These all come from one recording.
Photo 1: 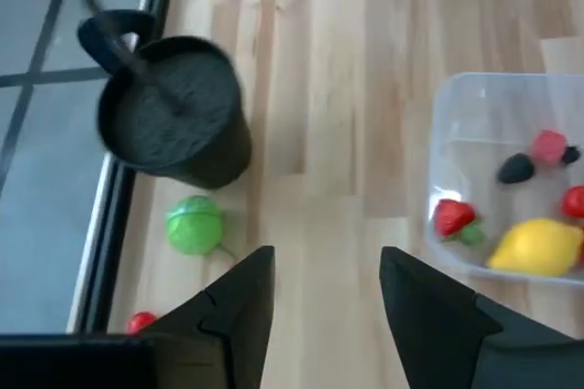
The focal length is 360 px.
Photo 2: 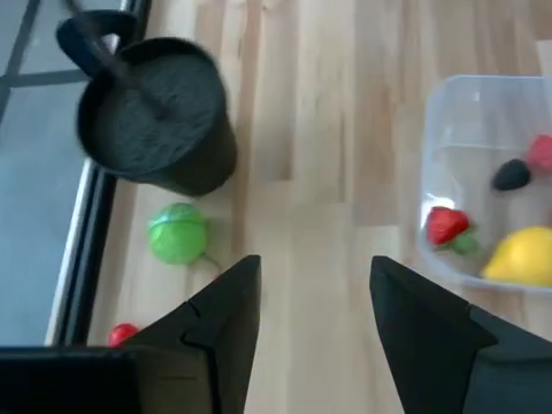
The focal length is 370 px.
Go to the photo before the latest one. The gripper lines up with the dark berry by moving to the right.
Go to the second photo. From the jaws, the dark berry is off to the right as seen in the photo.
